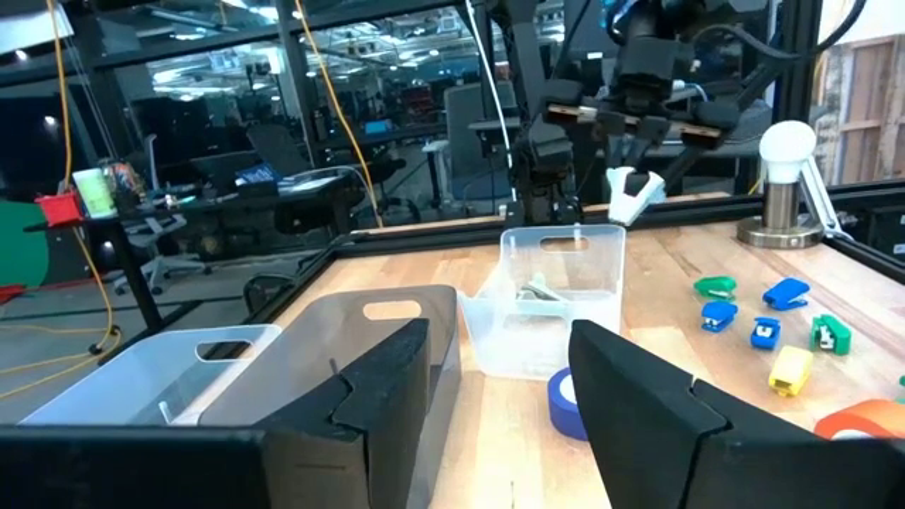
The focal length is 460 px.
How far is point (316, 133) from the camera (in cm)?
337.3
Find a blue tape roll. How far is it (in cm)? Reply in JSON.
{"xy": [560, 390], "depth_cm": 36.6}
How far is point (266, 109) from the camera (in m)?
3.633
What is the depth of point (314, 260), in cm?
78.7
